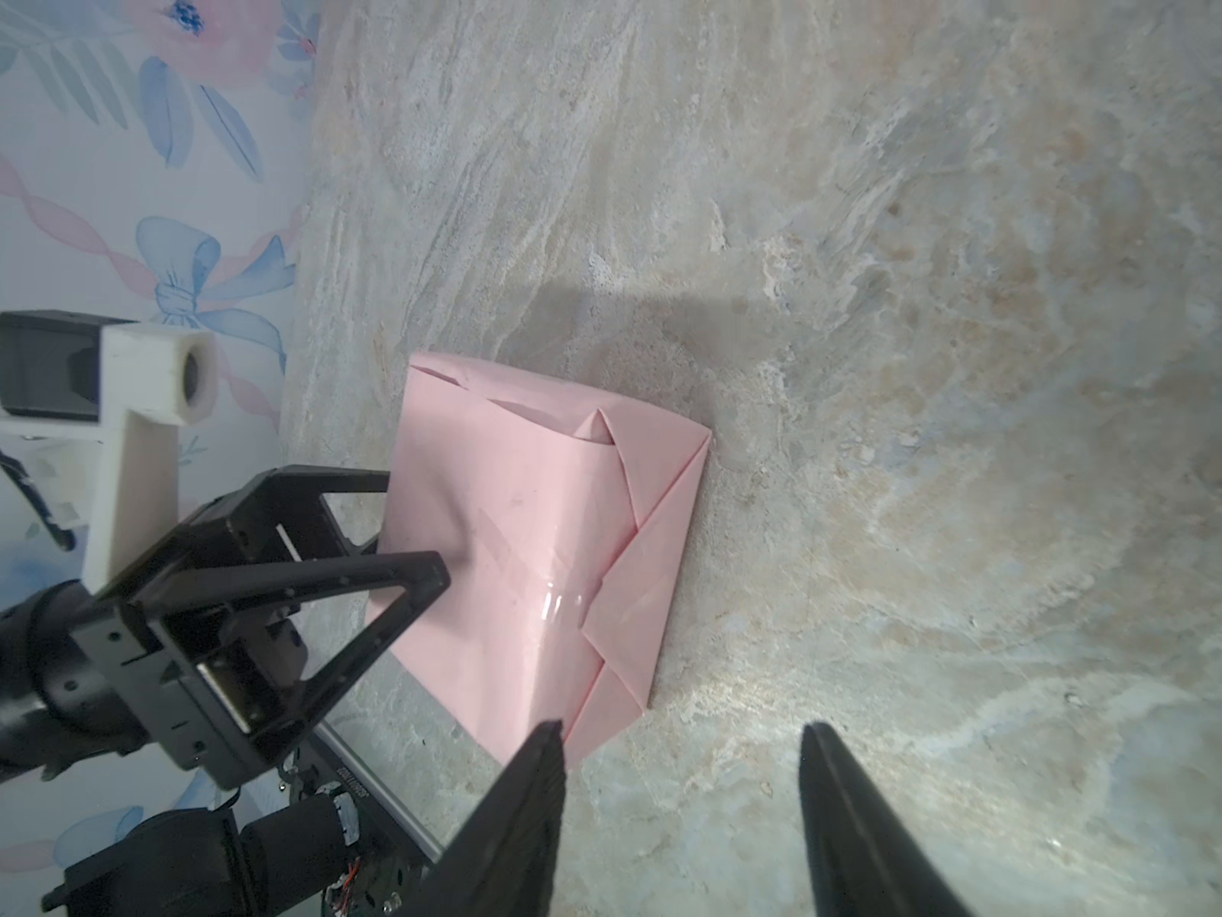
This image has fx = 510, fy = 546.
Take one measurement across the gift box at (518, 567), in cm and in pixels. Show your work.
Physical size ≈ 14.5 cm
Opposite edges: (380, 534), (670, 604)
Size in the image = √((670 - 380)² + (604 - 534)²) = 298 px
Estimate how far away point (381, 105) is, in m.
0.44
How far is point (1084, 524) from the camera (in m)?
0.16
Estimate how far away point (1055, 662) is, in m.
0.17
